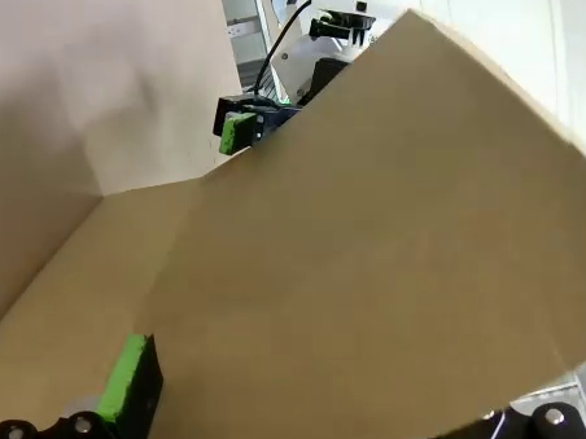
Q: How far from the camera would you say the spot at pixel column 397, row 0 is in centimeters? Tell me briefly.
A: About 280.1 cm from the camera.
Q: Compute the norm of the vector from the spot at pixel column 148, row 65 to the spot at pixel column 397, row 0. [centimeters] Tell me briefly.
A: It's about 282.2 cm.
Q: For this photo, is the spot at pixel column 64, row 257 or the spot at pixel column 485, row 22 closer to the camera? Tell me briefly.
A: I'd say the spot at pixel column 64, row 257.
